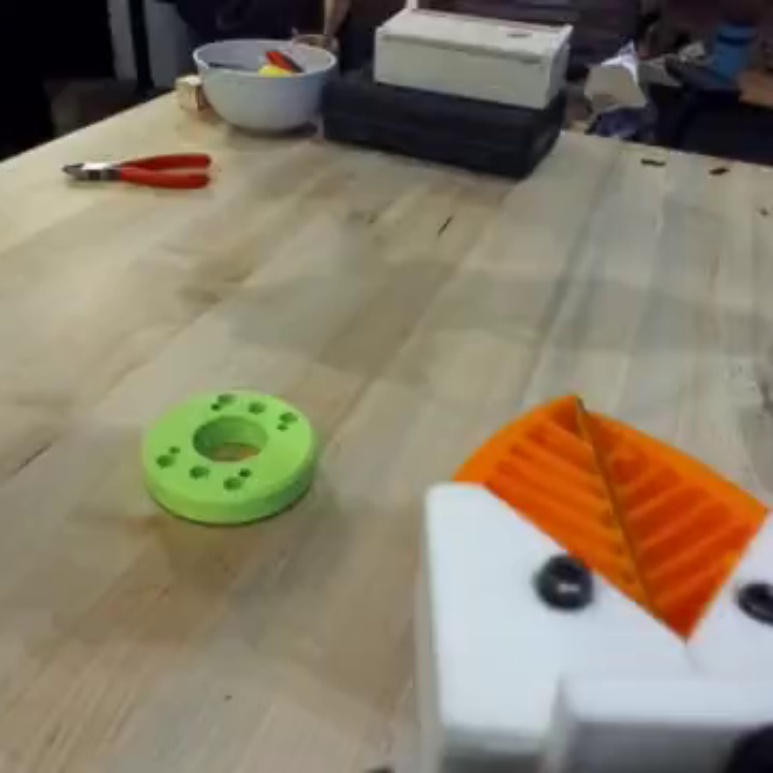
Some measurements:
Planning a pinch grasp on the green disc: how wide is it in cm? Reply in plain English. Just about 8.6 centimetres.
Work out how far the green disc is from the camera's viewpoint. [cm] Reply in plain English. Maybe 42.1 centimetres.
